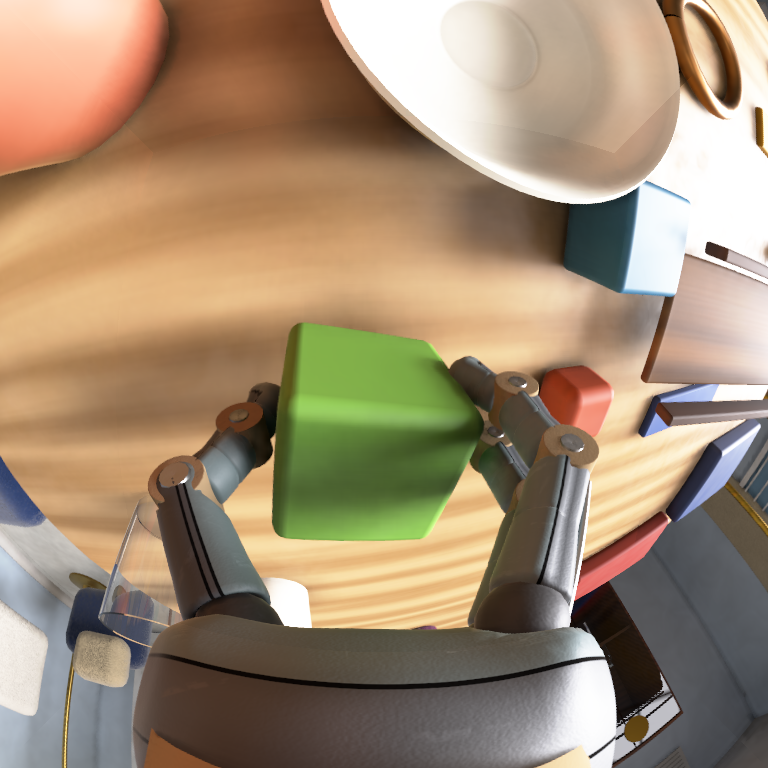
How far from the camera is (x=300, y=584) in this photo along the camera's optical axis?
0.887ft

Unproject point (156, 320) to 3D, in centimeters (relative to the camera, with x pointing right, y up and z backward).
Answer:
(-10.5, 2.9, -13.2)

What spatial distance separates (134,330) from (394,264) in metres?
0.127

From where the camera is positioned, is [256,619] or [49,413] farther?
[49,413]

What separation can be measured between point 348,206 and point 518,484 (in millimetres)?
120

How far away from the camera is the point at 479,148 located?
4.07 inches

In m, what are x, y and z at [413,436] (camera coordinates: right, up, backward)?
(0.007, -0.013, -0.085)

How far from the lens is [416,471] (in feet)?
0.301

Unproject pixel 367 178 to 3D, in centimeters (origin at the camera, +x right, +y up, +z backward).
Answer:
(-0.7, 8.4, -12.2)

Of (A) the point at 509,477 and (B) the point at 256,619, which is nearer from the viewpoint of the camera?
(B) the point at 256,619

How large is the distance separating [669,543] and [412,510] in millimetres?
4033

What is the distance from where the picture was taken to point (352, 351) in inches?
4.14

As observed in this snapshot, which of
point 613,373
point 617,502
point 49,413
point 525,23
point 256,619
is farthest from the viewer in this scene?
point 617,502

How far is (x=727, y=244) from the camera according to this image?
17.4cm

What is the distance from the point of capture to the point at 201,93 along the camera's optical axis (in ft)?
0.284

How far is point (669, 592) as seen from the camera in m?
2.113

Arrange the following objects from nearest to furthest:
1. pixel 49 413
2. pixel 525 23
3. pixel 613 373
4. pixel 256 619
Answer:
pixel 256 619, pixel 525 23, pixel 49 413, pixel 613 373

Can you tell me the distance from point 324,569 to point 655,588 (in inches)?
152.35

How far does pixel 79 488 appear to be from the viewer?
16.8 cm

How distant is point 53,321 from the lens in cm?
11.4

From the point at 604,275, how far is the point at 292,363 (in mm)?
139

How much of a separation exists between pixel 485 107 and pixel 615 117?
2.55 inches
